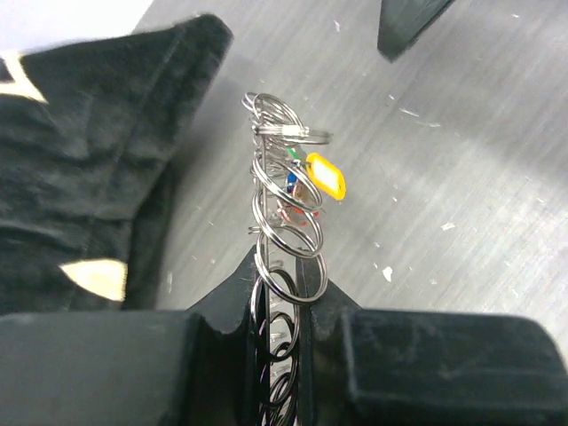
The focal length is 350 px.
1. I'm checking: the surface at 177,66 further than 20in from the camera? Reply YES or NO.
NO
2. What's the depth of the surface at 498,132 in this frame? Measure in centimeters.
Maybe 29.6cm.
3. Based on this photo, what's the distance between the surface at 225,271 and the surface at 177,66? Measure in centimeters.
About 20.6cm.
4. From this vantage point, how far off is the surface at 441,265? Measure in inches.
Maybe 11.5in.
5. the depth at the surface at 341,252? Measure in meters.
That's 0.329m.
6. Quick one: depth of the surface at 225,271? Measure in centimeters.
Around 37.4cm.
